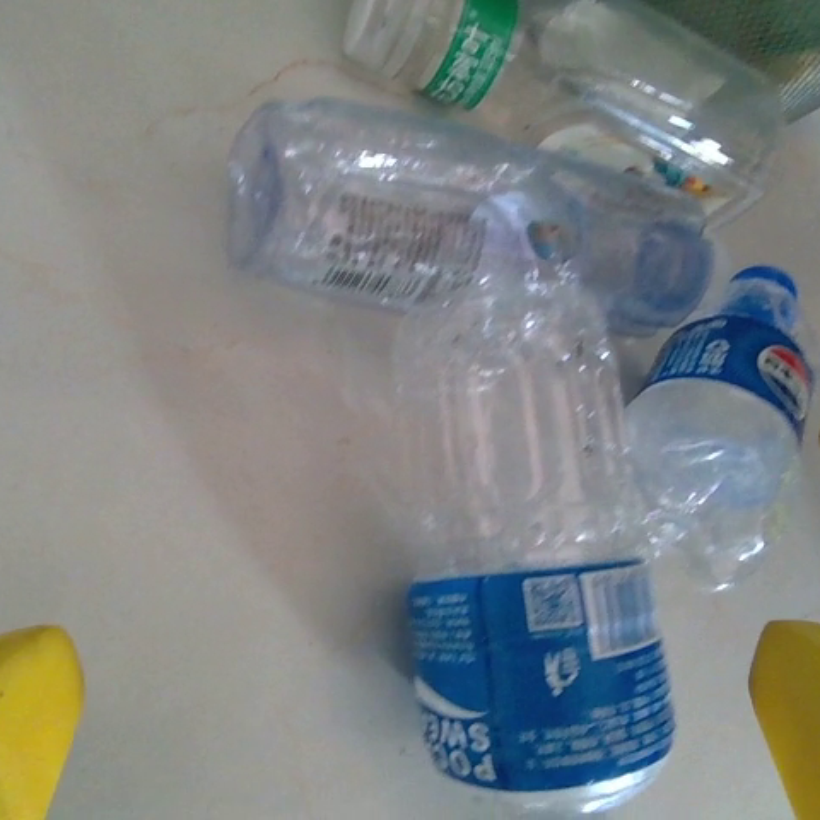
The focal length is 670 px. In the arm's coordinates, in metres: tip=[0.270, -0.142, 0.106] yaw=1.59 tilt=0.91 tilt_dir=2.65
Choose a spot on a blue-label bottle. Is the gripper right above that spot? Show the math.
Blue-label bottle: at (538, 675)
Where the gripper would land: (221, 643)
Gap right in the picture: about 0.053 m
Gap up in the picture: about -0.007 m
Picture right, in the arm's axes = (cos(yaw), sin(yaw)) = (cos(1.59), sin(1.59)) = (-0.019, 1.000)
Picture up, in the arm's axes = (-sin(yaw), cos(yaw)) = (-1.000, -0.019)
Move = gap right * picture right + gap up * picture up = 0.053 * (-0.019, 1.000) + (-0.007) * (-1.000, -0.019) = (0.006, 0.053) m
New position = tip + move = (0.270, -0.142) + (0.006, 0.053) = (0.276, -0.089) m
Distance to move = sqrt(0.006^2 + 0.053^2) = 0.053 m
Lined up (within 0.02 m)? 0.053 >= 0.02, so no
